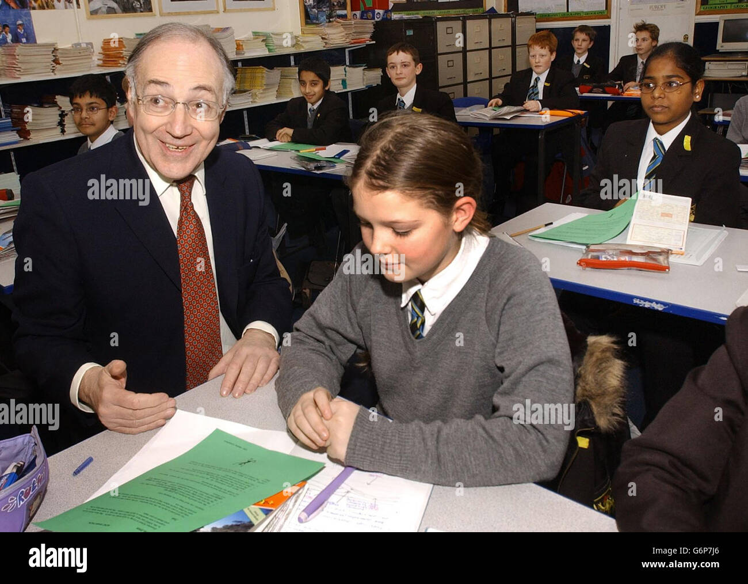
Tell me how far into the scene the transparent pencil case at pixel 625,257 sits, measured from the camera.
Somewhere near 1864 mm.

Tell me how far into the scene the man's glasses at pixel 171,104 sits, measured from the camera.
Somewhere near 1507 mm.

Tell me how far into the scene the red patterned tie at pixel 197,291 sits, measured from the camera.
Somewhere near 1595 mm.

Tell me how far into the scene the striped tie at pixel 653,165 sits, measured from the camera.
Somewhere near 2344 mm.

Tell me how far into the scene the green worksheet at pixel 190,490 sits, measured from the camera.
Somewhere near 1183 mm.

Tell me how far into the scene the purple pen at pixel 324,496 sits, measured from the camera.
Somewhere near 1170 mm.

